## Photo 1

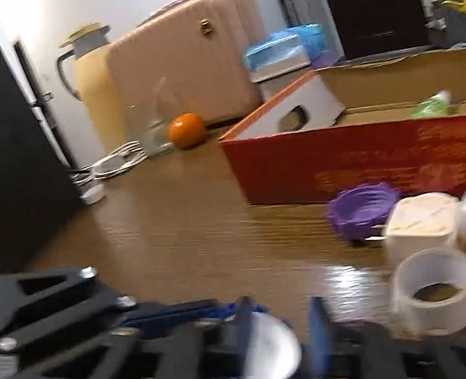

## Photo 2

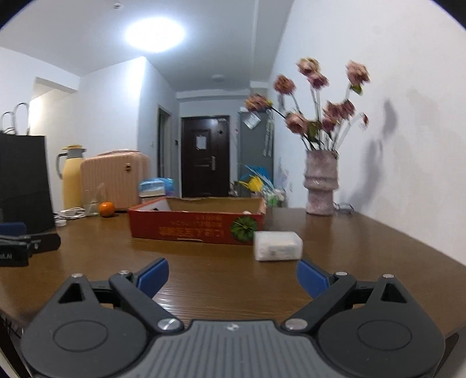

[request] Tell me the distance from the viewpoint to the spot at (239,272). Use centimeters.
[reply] 33.8
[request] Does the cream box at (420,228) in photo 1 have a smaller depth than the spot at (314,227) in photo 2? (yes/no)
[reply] Yes.
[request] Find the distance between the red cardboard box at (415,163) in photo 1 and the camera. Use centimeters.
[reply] 24.8
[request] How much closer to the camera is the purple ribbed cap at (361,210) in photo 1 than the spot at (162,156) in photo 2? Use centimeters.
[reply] 378.3
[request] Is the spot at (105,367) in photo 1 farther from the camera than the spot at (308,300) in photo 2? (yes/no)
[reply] No.
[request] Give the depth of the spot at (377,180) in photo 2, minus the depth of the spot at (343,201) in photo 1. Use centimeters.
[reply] 37.6
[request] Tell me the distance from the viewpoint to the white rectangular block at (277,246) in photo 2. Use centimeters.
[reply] 36.4
